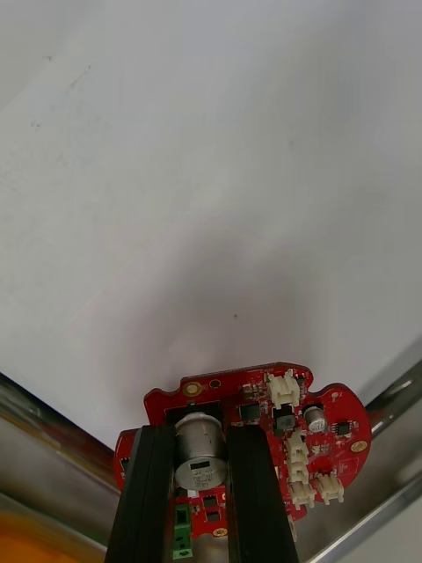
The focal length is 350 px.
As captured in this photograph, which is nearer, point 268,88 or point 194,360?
point 268,88

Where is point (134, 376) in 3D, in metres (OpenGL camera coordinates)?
(-0.028, -0.043, -0.144)

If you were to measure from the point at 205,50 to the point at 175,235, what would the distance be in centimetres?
6.1

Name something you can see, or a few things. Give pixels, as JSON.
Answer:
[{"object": "round red circuit board", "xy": [298, 430]}]

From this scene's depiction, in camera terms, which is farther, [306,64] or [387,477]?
[387,477]

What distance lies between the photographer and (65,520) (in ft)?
0.518

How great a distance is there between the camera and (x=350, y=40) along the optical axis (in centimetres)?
11.4

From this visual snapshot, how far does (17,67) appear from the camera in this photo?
0.107 m

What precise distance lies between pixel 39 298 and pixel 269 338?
0.093m

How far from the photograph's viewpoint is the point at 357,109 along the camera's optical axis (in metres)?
0.121

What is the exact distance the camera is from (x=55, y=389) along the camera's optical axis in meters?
0.142

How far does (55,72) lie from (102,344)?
0.097m

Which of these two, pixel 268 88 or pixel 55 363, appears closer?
pixel 268 88

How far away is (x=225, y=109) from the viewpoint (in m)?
0.117

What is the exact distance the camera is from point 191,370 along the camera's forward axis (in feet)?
0.477

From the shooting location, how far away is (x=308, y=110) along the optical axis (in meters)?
0.119

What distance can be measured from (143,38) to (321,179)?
0.076 meters

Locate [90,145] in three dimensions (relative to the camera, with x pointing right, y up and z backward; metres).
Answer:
(-0.037, 0.043, -0.116)
